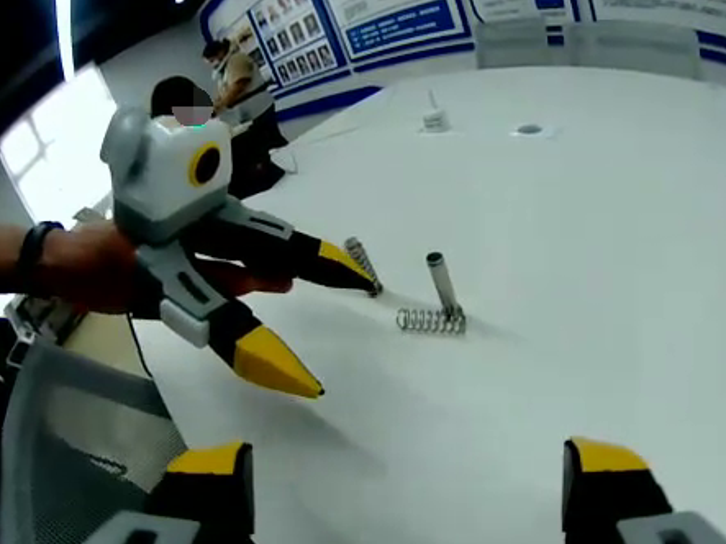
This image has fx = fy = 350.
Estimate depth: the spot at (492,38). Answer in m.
1.581m
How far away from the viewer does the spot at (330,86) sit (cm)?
302.2cm
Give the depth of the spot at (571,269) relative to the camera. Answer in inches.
9.4in
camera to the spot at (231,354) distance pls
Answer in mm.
163mm
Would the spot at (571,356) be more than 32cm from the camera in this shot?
no
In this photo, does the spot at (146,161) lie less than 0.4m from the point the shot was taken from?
yes
